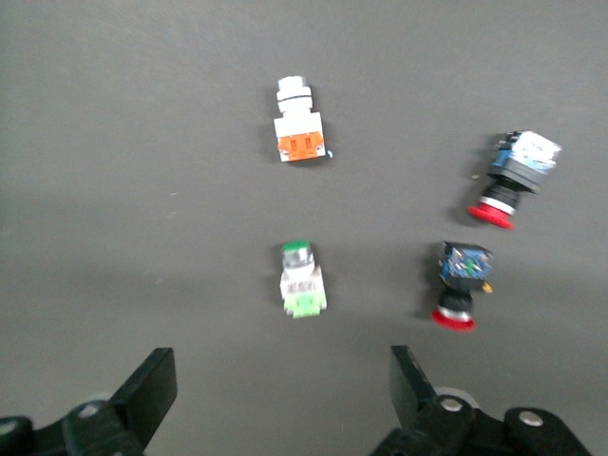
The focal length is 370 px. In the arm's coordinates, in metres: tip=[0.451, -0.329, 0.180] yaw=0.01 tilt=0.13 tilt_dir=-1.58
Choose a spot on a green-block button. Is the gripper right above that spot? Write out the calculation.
Green-block button: pixel (301, 284)
Going straight down, the gripper lands at: (295, 262)
Gap right in the image: about 0.005 m
Gap up in the image: about -0.018 m
Image right, in the arm's axes = (cos(yaw), sin(yaw)) = (cos(0.01), sin(0.01)) = (1.000, 0.010)
Image up, in the arm's axes = (-sin(yaw), cos(yaw)) = (-0.010, 1.000)
Move = gap right * image right + gap up * image up = 0.005 * (1.000, 0.010) + (-0.018) * (-0.010, 1.000) = (0.005, -0.018) m
New position = tip + move = (0.451, -0.329) + (0.005, -0.018) = (0.456, -0.347) m
Distance to move = sqrt(0.005^2 + (-0.018)^2) = 0.019 m
Lined up (within 0.02 m)? 0.019 < 0.02, so yes
